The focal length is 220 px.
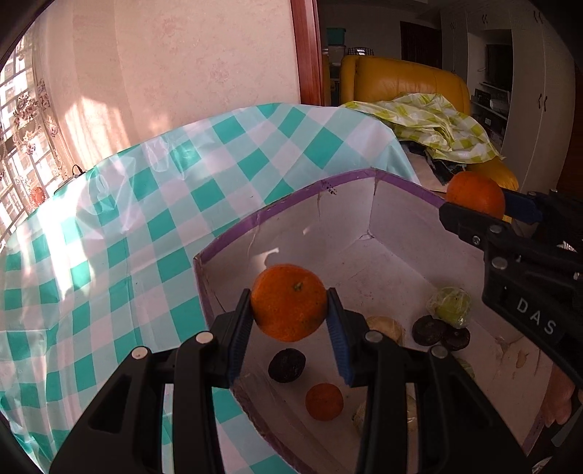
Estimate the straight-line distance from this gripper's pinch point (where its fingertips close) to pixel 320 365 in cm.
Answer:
13.0

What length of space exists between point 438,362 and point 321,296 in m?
0.064

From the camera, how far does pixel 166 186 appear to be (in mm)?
419

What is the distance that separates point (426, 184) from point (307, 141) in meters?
0.663

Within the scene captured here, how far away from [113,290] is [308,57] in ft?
2.400

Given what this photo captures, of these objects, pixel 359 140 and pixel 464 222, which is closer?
pixel 464 222

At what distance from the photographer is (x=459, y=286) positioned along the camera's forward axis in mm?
221

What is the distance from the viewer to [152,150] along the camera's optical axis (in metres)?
0.394

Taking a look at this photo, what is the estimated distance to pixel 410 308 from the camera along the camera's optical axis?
0.795ft

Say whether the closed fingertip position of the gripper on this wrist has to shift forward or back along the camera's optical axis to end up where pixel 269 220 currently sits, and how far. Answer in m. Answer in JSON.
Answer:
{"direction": "forward", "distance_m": 0.093}

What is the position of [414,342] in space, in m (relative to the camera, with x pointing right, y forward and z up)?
(0.143, 0.210, -0.119)

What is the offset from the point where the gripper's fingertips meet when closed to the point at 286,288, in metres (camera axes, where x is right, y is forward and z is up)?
(-0.002, -0.027, 0.012)

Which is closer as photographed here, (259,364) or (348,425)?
(348,425)

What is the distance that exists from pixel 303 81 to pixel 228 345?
688 millimetres

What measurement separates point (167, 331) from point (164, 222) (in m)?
0.233

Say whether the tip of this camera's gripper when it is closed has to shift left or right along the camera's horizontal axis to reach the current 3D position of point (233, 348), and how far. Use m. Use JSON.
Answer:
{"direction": "left", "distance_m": 0.021}

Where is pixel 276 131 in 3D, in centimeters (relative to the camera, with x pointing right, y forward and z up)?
(-2.9, 41.9, 21.9)

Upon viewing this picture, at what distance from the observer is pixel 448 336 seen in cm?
18.5

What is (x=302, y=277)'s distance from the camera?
4.29 inches

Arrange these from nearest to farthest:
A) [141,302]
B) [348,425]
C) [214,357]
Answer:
1. [214,357]
2. [348,425]
3. [141,302]

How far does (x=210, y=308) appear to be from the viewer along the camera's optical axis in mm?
151

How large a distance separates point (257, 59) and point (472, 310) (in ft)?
2.610

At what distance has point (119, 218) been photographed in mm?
385

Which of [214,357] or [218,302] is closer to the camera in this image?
[214,357]

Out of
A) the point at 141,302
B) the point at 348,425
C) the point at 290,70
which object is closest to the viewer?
the point at 348,425

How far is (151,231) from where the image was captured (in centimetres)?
38.7

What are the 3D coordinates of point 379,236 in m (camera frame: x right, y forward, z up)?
(0.133, 0.320, 0.004)
